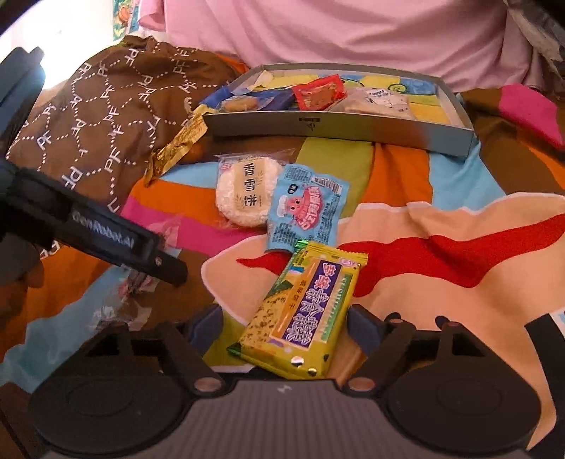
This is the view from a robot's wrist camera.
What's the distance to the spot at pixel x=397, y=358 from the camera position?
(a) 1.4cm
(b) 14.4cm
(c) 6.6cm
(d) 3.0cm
c
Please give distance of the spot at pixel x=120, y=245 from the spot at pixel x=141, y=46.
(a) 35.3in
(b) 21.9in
b
